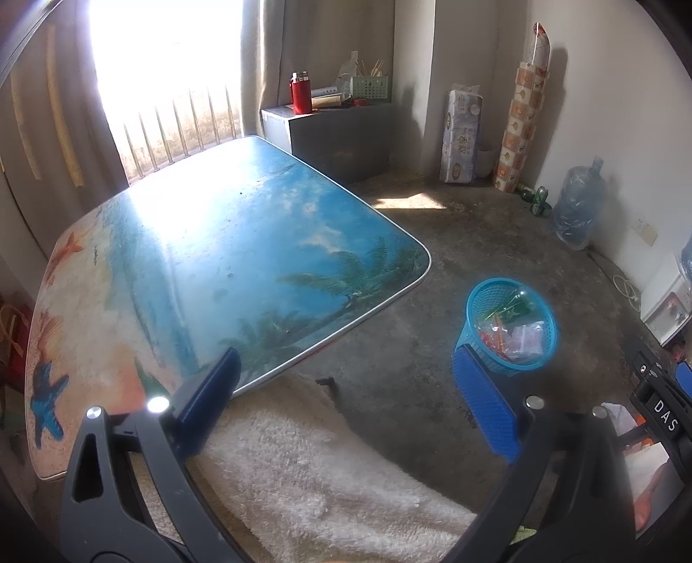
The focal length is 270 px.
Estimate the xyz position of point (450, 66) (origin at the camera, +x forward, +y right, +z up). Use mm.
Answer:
(953, 515, 1046)

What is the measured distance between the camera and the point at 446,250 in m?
0.987

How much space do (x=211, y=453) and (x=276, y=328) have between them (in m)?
0.127

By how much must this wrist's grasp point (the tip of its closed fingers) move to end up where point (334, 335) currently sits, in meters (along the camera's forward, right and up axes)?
(0.088, -0.011, -0.016)

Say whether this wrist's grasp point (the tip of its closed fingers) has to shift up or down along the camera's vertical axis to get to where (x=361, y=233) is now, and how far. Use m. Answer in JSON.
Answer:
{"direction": "up", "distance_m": 0.084}

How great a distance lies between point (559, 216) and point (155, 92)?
2389 millimetres

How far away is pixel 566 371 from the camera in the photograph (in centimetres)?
61.1

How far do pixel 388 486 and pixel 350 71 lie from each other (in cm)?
147.2

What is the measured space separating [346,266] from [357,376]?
1.572 ft

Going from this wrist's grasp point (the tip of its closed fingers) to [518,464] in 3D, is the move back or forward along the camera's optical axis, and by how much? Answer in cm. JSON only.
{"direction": "back", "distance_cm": 9.0}

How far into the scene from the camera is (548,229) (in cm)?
110.8

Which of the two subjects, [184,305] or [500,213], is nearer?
[184,305]

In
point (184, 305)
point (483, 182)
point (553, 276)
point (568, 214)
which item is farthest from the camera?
point (483, 182)

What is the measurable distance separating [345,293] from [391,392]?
0.491 meters

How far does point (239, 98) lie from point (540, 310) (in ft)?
4.965

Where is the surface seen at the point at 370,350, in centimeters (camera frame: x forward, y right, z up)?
(71.7, 6.2, -20.9)

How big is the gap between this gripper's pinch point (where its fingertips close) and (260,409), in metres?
0.117

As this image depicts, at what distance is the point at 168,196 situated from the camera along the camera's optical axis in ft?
1.294

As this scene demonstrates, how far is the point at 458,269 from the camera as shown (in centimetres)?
91.8

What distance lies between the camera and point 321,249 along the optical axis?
291 mm

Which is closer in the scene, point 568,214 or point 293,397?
point 293,397

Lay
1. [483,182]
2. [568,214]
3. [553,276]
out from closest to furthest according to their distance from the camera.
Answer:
1. [553,276]
2. [568,214]
3. [483,182]

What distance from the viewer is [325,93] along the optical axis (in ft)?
3.379

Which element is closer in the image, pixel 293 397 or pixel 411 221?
pixel 293 397

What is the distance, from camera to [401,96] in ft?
3.925

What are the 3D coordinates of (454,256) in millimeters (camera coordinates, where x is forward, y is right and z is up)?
(963, 408, 70)

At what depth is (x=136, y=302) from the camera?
0.235 m
